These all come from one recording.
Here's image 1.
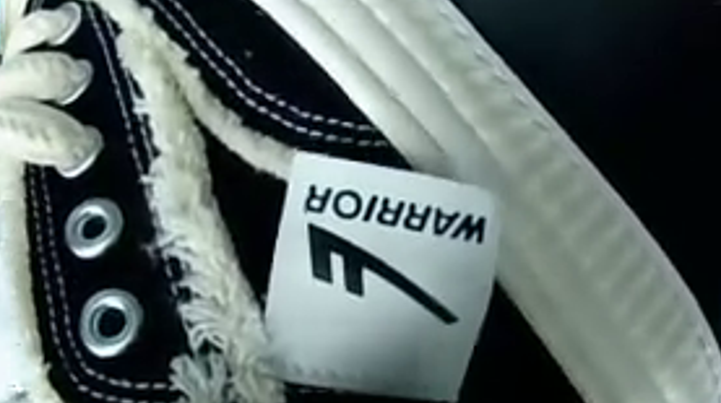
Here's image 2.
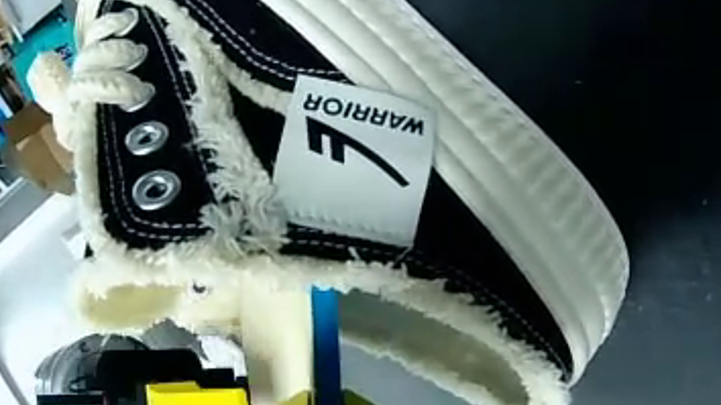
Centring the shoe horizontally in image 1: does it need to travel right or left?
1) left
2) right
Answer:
2
